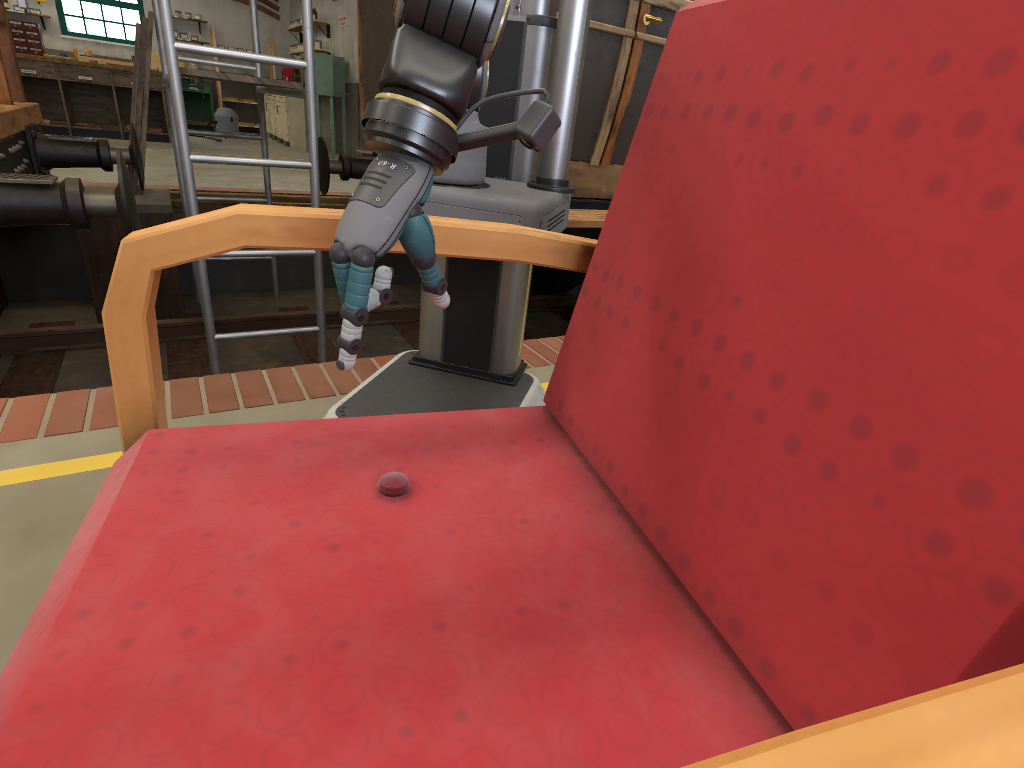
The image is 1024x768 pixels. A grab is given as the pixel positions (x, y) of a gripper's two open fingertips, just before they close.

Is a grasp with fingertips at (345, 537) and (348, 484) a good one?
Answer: No

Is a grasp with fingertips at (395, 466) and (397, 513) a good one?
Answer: Yes

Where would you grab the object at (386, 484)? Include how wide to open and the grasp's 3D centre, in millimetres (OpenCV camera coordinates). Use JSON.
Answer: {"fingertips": [[351, 488], [433, 488]], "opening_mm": 69, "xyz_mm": [-102, 89, 465]}

